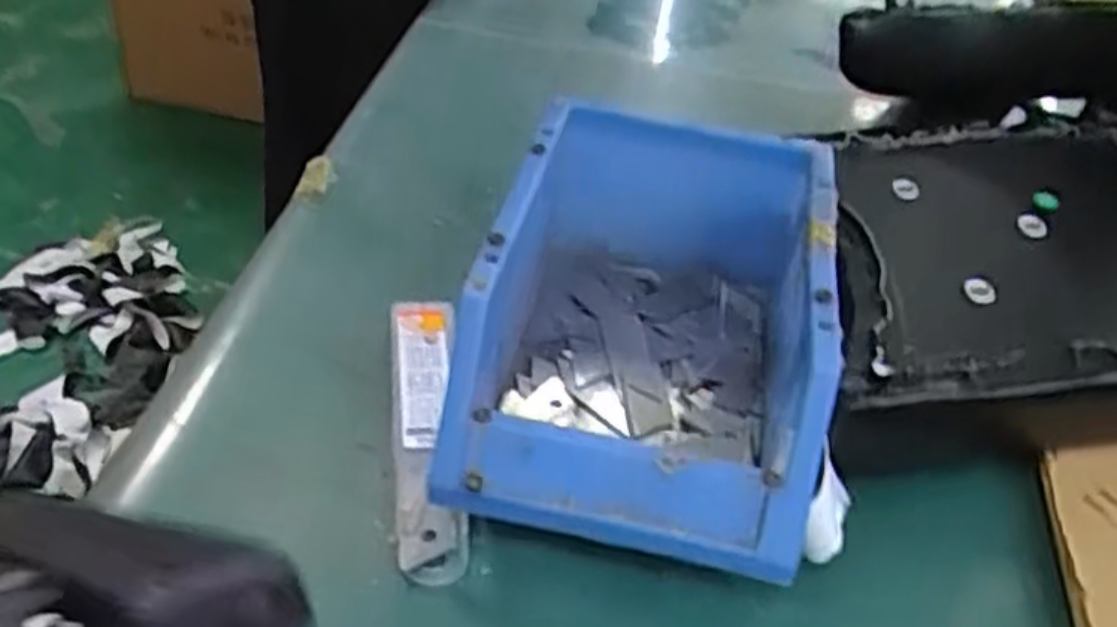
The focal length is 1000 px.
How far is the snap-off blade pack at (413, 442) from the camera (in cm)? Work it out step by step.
Edges: (417, 302), (436, 586)
True size ≈ 10.3 cm
Apparent size = √((436 − 417)² + (586 − 302)²) = 285 px
Distance = focal length × true size / apparent size = 1000 × 10.3 / 285 = 36.1 cm
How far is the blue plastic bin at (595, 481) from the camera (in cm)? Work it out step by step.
Edges: (694, 127), (607, 544)
True size ≈ 15.5 cm
Apparent size = √((694 − 607)² + (544 − 127)²) = 426 px
Distance = focal length × true size / apparent size = 1000 × 15.5 / 426 = 36.4 cm
